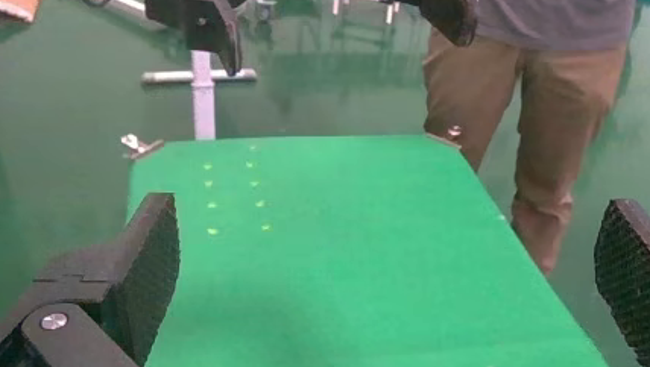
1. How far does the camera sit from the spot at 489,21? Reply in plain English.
About 110.5 cm.
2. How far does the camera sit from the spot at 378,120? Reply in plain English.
About 243.1 cm.
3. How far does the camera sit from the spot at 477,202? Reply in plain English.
About 101.1 cm.
